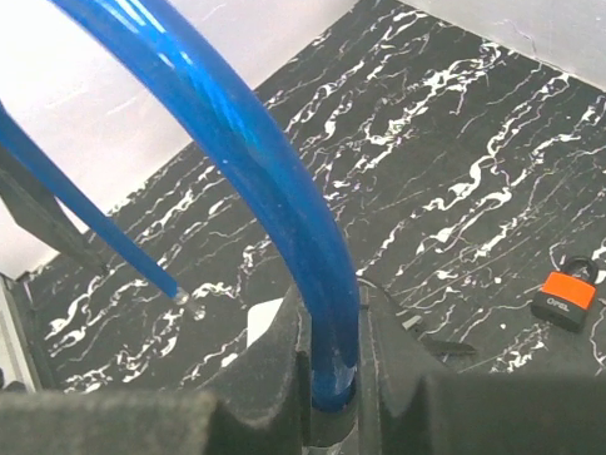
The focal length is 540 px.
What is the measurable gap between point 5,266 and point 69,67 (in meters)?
0.327

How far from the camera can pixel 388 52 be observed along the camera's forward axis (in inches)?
30.55

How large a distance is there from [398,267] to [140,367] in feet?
1.062

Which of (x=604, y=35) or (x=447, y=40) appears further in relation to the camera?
(x=447, y=40)

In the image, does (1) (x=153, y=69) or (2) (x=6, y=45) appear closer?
(1) (x=153, y=69)

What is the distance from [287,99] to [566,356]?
527 mm

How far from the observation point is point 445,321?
527 mm

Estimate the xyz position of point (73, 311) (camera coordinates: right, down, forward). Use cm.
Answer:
(-30.4, 11.2, 74.8)

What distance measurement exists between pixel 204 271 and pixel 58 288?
0.788 ft

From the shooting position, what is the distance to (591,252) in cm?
50.1

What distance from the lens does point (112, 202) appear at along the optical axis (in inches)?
33.34

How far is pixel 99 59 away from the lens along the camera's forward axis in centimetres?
76.7

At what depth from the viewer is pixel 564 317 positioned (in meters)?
0.461

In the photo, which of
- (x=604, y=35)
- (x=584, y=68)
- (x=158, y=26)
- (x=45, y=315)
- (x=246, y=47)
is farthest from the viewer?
(x=246, y=47)

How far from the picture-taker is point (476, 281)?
0.535 meters

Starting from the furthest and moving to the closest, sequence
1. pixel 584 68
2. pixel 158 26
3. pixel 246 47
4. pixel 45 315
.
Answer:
1. pixel 246 47
2. pixel 45 315
3. pixel 584 68
4. pixel 158 26

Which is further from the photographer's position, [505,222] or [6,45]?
[6,45]

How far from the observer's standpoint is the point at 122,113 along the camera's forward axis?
2.710 feet

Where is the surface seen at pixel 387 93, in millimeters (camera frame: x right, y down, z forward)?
(116, -182, 731)

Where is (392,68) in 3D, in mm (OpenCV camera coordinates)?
(127, -223, 753)

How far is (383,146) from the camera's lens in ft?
2.241

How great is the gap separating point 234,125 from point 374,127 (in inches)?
25.18

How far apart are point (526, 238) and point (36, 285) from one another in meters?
0.672
